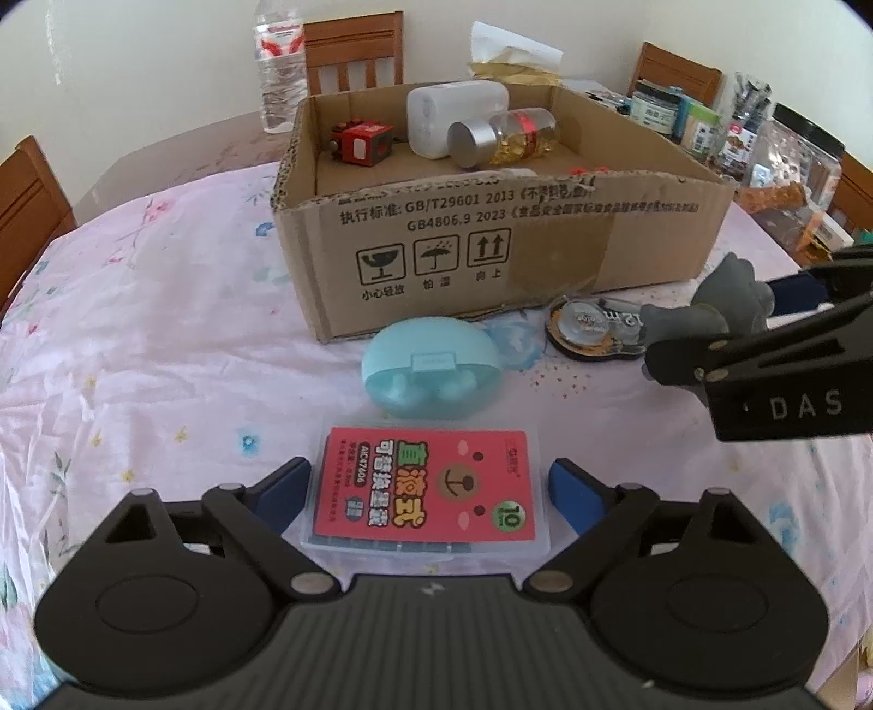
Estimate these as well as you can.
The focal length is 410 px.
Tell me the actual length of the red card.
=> 7.7 centimetres
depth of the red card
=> 14.1 centimetres
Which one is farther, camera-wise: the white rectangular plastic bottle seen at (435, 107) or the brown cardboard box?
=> the white rectangular plastic bottle
